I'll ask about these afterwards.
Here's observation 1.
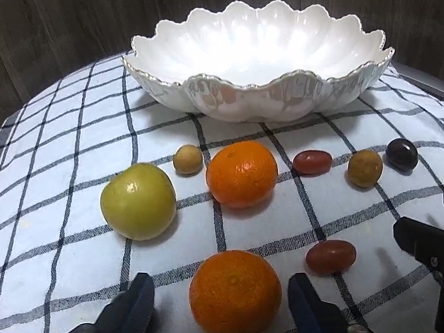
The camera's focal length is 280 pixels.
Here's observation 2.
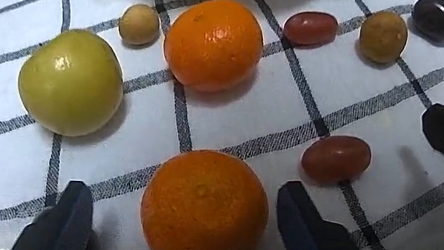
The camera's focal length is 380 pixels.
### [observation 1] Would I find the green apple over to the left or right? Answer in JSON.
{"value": "left"}

